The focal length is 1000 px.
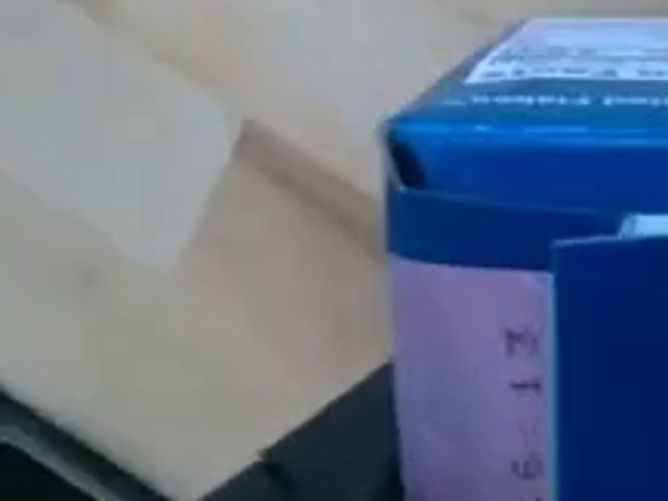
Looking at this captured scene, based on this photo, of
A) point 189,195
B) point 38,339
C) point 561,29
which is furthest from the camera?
point 38,339

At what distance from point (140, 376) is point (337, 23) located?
0.099 metres

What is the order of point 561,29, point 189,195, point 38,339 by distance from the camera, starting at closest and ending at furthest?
point 561,29, point 189,195, point 38,339

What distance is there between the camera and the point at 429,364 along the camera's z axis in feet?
0.231

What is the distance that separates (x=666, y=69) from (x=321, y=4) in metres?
0.120

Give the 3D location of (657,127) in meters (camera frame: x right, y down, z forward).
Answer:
(0.021, -0.008, 0.063)

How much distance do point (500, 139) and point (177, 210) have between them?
17.3 cm

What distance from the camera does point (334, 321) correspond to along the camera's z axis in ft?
0.730

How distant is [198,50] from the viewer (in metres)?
0.217

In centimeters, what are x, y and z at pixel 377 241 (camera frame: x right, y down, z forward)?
(1.0, -0.2, 21.1)

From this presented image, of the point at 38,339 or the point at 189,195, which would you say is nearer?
the point at 189,195

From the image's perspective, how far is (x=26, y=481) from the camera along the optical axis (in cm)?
24.5

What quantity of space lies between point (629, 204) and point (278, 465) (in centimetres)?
3.2

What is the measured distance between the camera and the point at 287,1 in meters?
0.205

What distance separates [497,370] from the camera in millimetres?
67

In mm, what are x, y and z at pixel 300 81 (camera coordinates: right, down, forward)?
(-6, -35, 209)

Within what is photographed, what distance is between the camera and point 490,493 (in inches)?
2.76

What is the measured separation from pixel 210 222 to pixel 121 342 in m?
0.040

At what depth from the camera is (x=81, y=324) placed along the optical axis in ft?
0.826

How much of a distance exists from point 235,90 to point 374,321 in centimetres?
5.6

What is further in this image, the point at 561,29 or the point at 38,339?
the point at 38,339

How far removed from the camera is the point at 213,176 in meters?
0.225
